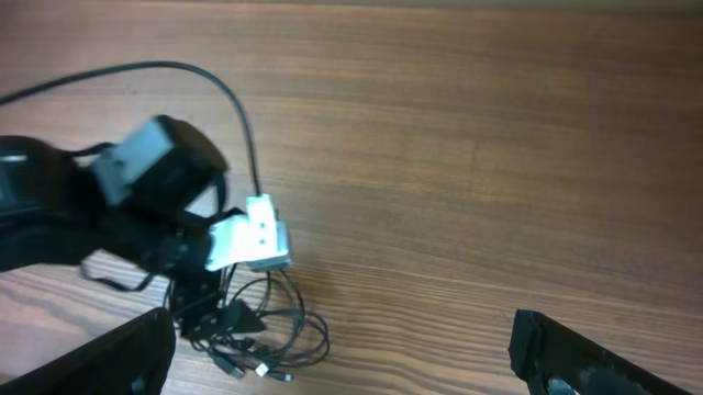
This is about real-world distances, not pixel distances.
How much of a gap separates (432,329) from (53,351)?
51.2cm

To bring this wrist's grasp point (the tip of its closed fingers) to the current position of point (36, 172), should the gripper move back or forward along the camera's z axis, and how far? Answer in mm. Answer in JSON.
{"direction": "forward", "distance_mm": 128}

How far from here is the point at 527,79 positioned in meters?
0.587

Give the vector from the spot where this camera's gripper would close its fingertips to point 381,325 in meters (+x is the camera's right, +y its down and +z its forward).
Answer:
(0.043, 0.130, 0.361)

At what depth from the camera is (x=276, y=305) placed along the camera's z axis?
0.479 metres

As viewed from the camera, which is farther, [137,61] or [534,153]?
[137,61]

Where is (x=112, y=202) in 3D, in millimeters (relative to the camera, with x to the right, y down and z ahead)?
(-172, 4, 259)

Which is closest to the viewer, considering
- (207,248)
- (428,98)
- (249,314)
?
(207,248)

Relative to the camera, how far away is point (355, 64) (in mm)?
635

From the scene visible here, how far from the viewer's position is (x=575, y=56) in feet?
1.960

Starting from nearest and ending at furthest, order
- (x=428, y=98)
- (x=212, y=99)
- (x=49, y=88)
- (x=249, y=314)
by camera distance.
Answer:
1. (x=249, y=314)
2. (x=428, y=98)
3. (x=212, y=99)
4. (x=49, y=88)

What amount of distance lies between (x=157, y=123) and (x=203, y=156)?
1.58 inches

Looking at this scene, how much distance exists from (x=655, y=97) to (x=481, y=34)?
288 millimetres

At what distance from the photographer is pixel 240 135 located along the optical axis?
1.954 feet

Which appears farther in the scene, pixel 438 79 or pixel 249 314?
pixel 438 79

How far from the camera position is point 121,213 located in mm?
269

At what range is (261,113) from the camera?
61.0 cm

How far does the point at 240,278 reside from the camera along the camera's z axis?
498 mm

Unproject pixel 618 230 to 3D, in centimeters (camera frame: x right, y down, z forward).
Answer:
(36.5, 4.6, 47.5)

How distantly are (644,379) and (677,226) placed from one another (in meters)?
0.565

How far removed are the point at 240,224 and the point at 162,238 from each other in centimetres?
6.9

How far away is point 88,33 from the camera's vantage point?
73.8 centimetres

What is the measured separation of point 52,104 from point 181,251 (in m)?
0.584

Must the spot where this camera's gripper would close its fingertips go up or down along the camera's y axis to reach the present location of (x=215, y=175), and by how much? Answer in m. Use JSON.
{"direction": "up", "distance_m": 0.053}

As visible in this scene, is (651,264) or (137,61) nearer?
(651,264)

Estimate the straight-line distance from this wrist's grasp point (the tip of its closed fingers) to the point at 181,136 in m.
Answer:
0.230

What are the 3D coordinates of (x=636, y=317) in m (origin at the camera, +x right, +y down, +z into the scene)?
(0.353, 0.148, 0.431)
